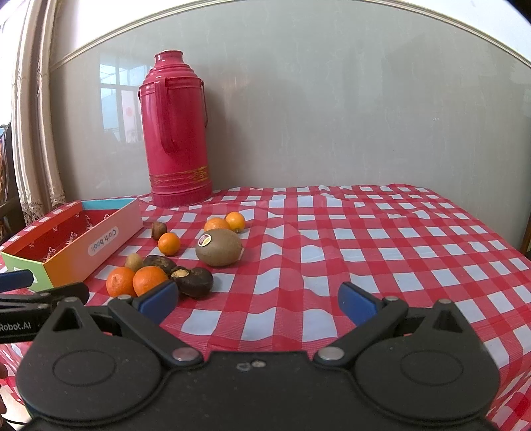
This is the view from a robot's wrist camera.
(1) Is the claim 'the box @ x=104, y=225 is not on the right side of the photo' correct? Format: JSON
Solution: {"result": "yes"}
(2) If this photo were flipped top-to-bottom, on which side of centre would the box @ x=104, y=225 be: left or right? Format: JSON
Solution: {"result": "left"}
